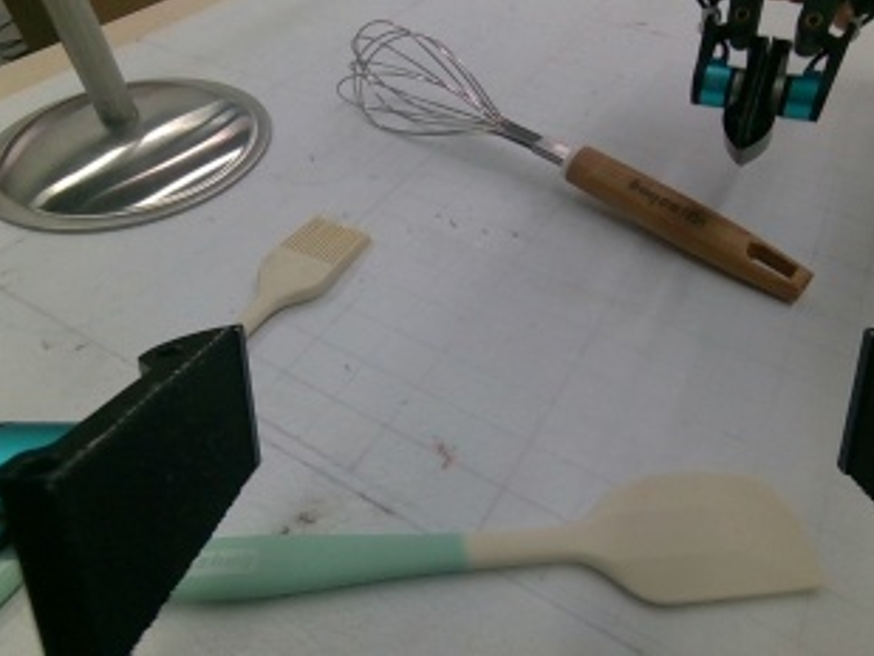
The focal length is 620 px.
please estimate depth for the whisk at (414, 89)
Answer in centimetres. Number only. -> 38.5
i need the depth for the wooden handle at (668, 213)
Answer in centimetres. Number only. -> 27.7
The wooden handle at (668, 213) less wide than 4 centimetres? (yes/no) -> yes
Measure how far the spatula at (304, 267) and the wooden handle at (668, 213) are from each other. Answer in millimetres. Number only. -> 163
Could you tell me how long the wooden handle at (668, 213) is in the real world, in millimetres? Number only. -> 119
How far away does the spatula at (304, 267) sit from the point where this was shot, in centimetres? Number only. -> 26.5
